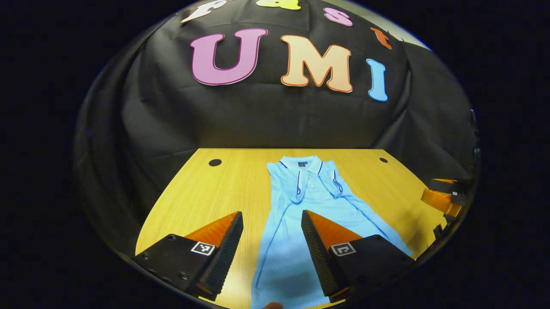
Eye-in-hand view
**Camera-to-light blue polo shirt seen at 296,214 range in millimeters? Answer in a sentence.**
The depth is 308 mm.

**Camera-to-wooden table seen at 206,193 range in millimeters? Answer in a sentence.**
The depth is 359 mm.

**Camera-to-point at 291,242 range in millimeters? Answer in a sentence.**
The depth is 240 mm.

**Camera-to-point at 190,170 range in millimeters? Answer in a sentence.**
The depth is 447 mm.

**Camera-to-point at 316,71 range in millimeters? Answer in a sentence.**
The depth is 414 mm.

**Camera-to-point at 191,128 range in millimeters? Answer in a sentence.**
The depth is 533 mm.

